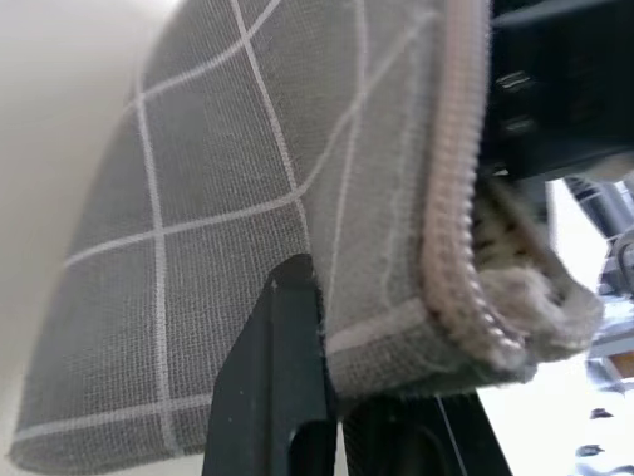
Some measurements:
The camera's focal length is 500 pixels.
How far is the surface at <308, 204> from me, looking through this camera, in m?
0.100
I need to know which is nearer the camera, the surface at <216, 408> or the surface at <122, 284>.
surface at <216, 408>
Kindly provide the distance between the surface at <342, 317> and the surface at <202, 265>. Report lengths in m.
0.052
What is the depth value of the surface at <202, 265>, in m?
0.108
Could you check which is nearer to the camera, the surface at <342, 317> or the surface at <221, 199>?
surface at <342, 317>
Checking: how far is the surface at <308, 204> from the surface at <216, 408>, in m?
0.049
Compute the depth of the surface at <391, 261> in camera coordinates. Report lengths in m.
0.061
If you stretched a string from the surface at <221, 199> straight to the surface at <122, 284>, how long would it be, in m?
0.031
